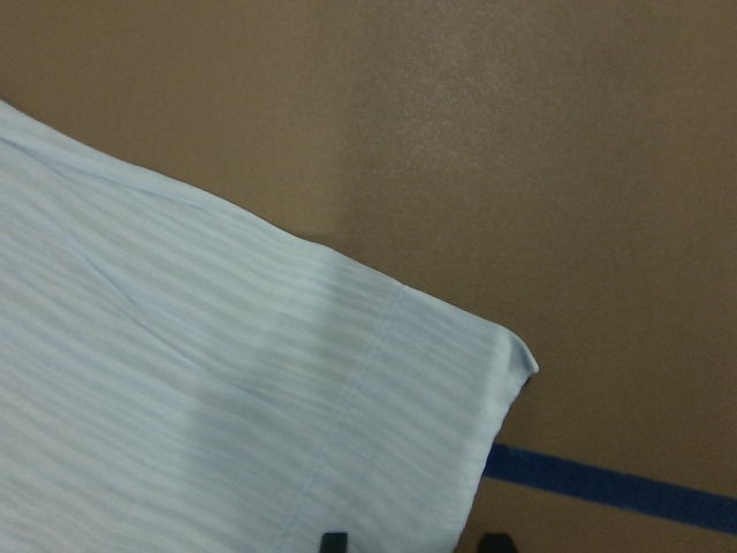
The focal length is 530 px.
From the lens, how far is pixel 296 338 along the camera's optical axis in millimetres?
159

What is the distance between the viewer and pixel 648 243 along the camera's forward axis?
0.160 meters

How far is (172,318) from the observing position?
160 millimetres

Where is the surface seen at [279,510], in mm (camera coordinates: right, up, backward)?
(-26, -68, -152)

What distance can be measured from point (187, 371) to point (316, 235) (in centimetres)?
5.5

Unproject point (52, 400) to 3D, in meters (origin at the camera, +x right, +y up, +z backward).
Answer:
(-0.094, -0.037, -0.157)

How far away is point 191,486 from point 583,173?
0.489 ft

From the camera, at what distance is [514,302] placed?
159mm

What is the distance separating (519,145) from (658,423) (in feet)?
0.299

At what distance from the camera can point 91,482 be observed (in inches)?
6.09

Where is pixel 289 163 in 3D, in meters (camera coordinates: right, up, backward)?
(-0.025, 0.035, -0.165)

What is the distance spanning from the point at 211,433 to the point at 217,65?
11.4 centimetres

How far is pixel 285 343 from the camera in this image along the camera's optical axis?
15.8 centimetres

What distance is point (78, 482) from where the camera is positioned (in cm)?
15.5

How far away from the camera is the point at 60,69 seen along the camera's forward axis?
17.0cm

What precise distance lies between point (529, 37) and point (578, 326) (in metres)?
0.092

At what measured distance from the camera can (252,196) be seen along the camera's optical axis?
0.537 feet

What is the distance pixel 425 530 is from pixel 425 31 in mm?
150
